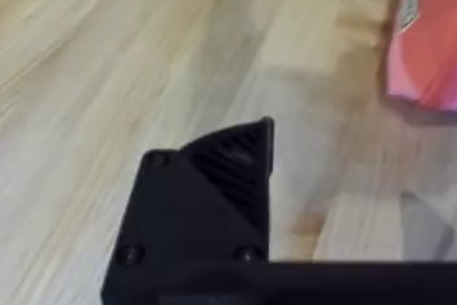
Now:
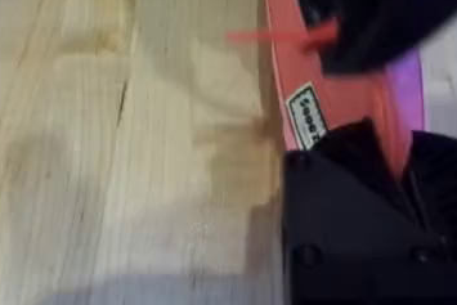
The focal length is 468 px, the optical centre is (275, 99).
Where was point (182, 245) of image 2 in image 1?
[307, 79]
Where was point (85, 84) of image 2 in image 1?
out of view
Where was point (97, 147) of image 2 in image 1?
[270, 3]
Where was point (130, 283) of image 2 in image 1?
[267, 88]
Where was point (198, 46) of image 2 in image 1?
out of view
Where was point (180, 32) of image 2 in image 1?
out of view
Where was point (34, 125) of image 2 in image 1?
out of view
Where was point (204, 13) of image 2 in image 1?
out of view
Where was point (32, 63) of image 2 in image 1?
out of view
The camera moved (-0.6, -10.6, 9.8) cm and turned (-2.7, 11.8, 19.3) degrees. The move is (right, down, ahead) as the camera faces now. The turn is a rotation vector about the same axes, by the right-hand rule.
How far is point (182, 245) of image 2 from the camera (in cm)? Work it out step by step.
Match in image 1: (307, 79)
Lens distortion: small
Corrected for the turn = (307, 79) rotated by (2.7, -11.8, -19.3) degrees = (200, 64)
Disparity in y = 64 − 245 = -181 px
Pixels from centre = 64 − 99 = -35 px
Depth = (focal length × move down − pixels from centre × move ahead) / disparity = (468 × (-10.6) − (-35) × 9.8) / (-181) = (-4960.8 − (-343)) / (-181) = -4617.8 / (-181) = 25.5 cm
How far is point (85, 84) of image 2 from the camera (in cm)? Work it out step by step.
Match in image 1: out of view, so can't triangulate
Depth ≈ 29.1 cm
